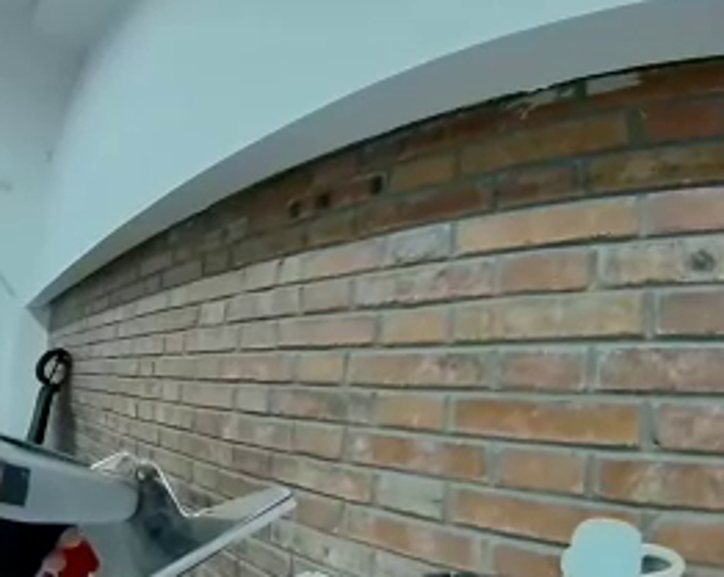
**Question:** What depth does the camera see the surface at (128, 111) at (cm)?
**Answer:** It's 122.7cm away.

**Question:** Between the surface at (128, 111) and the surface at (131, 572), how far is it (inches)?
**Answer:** That's roughly 53.9in.

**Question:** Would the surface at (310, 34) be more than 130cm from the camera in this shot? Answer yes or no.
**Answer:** No

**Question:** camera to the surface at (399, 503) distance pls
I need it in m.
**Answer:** Estimated at 0.510m.

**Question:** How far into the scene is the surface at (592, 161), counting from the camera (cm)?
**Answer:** 43.8cm or so.

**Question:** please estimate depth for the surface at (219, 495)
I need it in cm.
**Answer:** 78.9cm.

